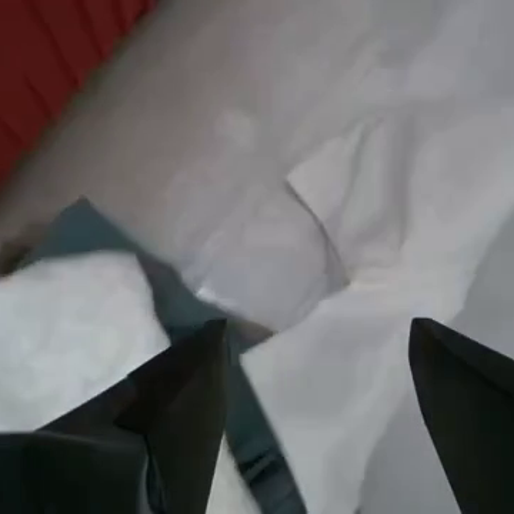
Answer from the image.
Input: does the gripper need to shift right to line up with the teal garment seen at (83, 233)
Output: No.
Input: Report the distance the teal garment lies ahead of the fingertips along the gripper's heading. Report lengths in m. Tell me briefly.
Output: 0.208 metres from the fingertips.
